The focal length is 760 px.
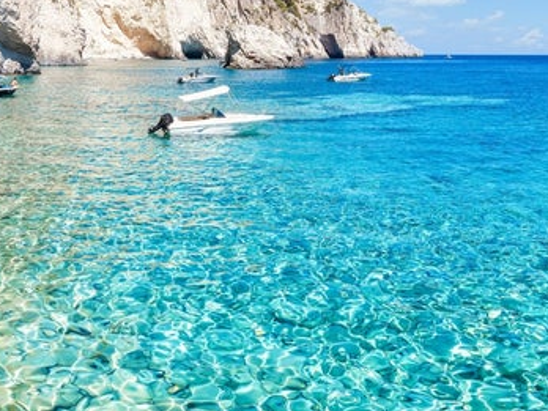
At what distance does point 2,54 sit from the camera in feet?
156

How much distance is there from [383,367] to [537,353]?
1535 mm

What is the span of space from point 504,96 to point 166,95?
74.6 feet

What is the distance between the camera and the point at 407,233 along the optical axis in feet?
38.9

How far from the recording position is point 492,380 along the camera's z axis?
22.8ft

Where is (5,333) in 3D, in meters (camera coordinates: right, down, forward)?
(-2.62, 1.23, 7.23)

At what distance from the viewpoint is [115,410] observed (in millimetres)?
5981

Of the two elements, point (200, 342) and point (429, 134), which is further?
point (429, 134)

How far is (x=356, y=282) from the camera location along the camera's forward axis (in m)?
9.41

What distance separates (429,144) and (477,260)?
13.1 m

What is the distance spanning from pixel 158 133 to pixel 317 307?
46.8 ft

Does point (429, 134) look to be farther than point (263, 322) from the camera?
Yes

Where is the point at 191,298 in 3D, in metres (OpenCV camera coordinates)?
(-0.95, 1.02, 8.51)

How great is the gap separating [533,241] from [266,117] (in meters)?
17.2

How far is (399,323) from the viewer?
814cm

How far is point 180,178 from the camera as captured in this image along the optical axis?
15421mm

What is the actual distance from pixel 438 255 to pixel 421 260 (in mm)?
381

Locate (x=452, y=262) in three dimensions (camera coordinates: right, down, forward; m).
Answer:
(2.28, 0.71, 10.44)

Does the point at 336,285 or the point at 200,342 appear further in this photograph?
the point at 336,285

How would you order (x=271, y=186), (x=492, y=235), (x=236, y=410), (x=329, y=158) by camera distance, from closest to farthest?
(x=236, y=410) < (x=492, y=235) < (x=271, y=186) < (x=329, y=158)

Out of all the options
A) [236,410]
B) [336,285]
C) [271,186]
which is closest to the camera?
[236,410]

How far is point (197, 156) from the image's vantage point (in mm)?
18433

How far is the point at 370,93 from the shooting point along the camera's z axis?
46725 millimetres
